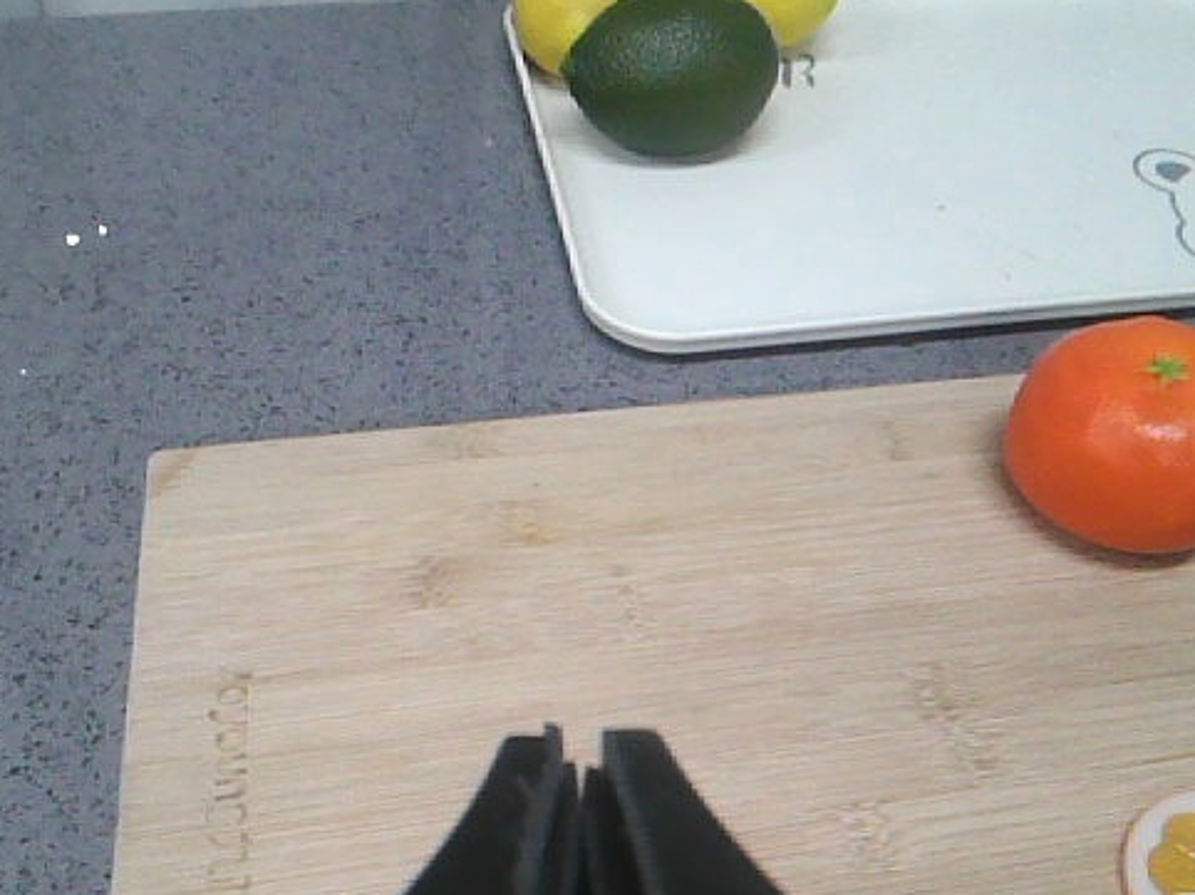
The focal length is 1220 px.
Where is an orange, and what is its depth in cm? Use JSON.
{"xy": [1141, 422], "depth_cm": 33.8}
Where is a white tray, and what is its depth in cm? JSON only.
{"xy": [943, 169], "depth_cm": 52.6}
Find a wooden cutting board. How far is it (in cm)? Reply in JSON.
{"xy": [928, 697], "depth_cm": 33.0}
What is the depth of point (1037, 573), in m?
0.36
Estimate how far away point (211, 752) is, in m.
0.31
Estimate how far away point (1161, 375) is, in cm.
34.3
